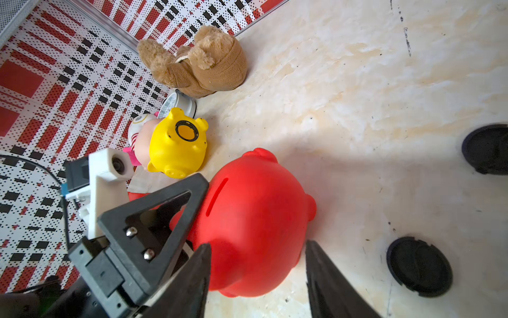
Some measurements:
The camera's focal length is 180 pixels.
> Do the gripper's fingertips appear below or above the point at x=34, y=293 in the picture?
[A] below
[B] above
B
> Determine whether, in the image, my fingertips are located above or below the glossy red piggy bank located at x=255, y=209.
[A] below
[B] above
A
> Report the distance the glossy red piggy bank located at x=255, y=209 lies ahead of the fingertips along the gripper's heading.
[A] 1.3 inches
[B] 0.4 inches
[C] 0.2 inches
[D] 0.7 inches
A
